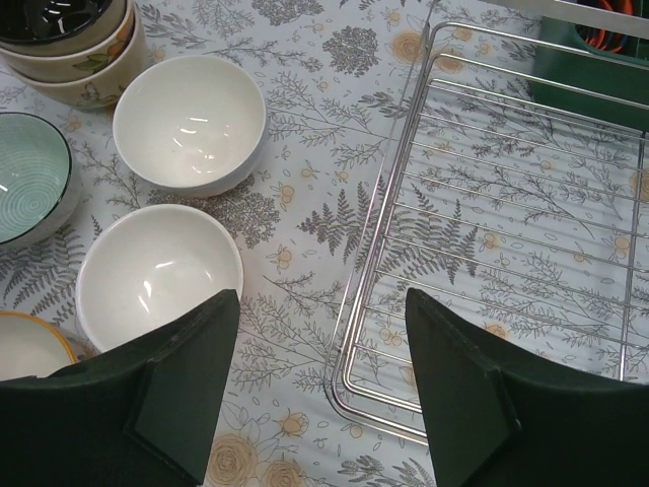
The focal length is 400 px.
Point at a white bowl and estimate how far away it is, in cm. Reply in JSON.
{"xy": [165, 258], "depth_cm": 33.5}
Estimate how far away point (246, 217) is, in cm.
34.9
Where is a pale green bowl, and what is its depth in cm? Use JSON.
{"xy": [39, 178], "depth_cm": 34.3}
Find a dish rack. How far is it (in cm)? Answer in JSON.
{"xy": [510, 205], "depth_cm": 35.3}
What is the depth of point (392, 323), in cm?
32.4
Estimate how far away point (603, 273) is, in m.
0.336
